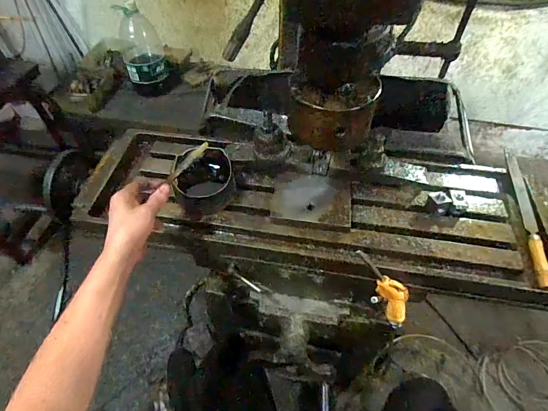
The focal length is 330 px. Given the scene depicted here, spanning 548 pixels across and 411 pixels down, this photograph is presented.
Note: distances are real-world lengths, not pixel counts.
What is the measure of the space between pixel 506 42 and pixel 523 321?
111.7 centimetres

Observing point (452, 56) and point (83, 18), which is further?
point (83, 18)

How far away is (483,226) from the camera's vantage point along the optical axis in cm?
55.2

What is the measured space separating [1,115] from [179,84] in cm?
73.7

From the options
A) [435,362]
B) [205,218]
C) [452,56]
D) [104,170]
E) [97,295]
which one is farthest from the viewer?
[435,362]

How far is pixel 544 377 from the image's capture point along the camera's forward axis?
4.005ft

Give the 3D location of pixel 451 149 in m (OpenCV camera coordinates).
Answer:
(0.328, -0.105, 0.633)

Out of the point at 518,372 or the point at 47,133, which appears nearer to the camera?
the point at 518,372

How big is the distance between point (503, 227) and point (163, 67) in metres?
1.37

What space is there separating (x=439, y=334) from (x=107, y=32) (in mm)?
2130

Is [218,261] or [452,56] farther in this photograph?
[218,261]

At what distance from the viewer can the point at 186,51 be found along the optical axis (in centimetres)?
154.4

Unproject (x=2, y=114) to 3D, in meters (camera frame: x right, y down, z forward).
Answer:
(-1.127, -0.377, 1.294)

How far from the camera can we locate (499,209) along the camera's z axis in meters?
0.57

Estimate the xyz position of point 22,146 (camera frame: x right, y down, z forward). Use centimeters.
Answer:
(-116.3, -27.4, 144.9)

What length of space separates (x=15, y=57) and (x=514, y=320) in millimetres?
2603

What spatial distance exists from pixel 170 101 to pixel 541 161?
1926 millimetres

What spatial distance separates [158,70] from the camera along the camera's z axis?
139.8 centimetres

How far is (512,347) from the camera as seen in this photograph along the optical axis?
1281 millimetres

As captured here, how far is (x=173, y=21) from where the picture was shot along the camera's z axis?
5.314ft

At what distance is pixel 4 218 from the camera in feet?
4.50

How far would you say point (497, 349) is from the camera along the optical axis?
128.7 centimetres

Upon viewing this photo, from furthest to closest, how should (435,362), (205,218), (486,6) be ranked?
1. (486,6)
2. (435,362)
3. (205,218)
